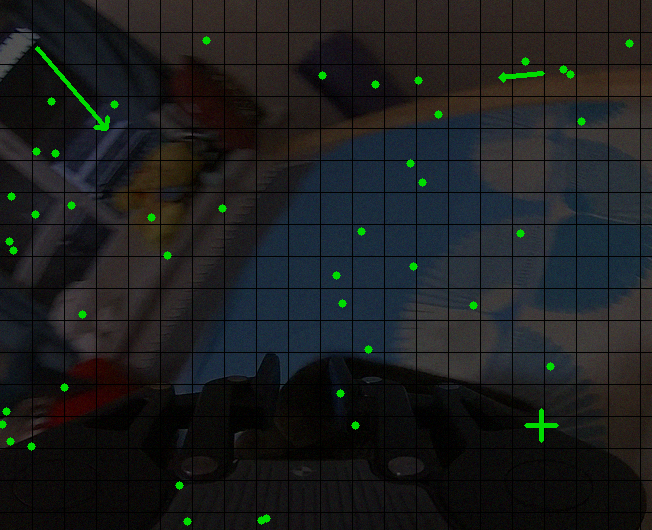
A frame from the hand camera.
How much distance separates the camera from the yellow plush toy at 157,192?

Around 107.5cm.

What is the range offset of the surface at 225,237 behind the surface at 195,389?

Roughly 39.1cm farther from the camera.

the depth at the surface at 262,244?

Its depth is about 89.2cm.

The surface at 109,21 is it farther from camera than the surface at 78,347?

Yes

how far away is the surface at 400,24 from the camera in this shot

It's roughly 81.4cm from the lens.

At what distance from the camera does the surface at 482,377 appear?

Close to 34.0cm.

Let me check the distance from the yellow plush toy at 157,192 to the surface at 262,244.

I'd say 48.9cm.

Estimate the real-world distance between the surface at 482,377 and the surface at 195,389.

Roughly 62.5cm in a straight line.

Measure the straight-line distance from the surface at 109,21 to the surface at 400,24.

Roughly 135.0cm in a straight line.

